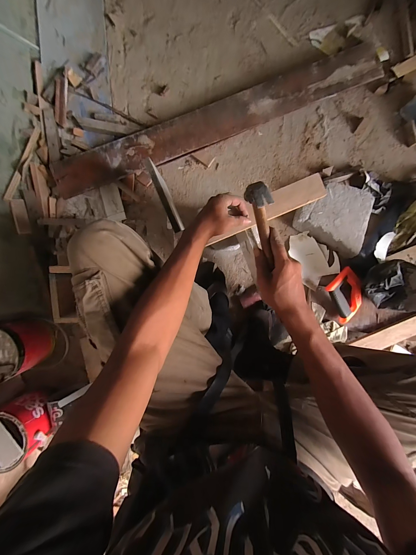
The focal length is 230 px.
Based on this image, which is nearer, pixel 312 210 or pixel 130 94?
pixel 312 210

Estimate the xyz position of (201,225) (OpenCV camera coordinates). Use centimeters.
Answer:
(-1.2, -9.9, 43.9)

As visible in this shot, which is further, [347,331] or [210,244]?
[347,331]

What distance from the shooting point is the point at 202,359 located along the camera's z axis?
413 mm

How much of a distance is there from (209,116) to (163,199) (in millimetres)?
371

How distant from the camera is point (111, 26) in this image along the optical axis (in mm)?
775

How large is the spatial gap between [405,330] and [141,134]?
0.989m

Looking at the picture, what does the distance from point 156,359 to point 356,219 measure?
68.3 cm

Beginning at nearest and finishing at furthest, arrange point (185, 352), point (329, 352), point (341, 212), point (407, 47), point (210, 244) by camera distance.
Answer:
1. point (329, 352)
2. point (185, 352)
3. point (210, 244)
4. point (341, 212)
5. point (407, 47)

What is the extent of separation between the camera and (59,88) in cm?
74.1

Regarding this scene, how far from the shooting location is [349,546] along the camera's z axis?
21.8cm

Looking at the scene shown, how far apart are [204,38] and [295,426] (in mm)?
1130

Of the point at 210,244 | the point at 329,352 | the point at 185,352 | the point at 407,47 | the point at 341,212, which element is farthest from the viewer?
the point at 407,47

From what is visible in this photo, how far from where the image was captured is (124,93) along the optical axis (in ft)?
2.521

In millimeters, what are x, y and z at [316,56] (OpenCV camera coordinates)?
(336, -685, 717)

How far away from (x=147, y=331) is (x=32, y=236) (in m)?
0.637

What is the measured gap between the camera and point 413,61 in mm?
738

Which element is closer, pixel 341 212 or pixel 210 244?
pixel 210 244

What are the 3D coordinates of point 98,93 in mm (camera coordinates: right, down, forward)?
(-360, -606, 761)

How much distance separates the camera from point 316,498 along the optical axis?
291mm

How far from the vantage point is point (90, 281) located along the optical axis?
1.119 ft

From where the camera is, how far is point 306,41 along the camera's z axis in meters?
0.760

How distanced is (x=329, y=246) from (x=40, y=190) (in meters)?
0.913
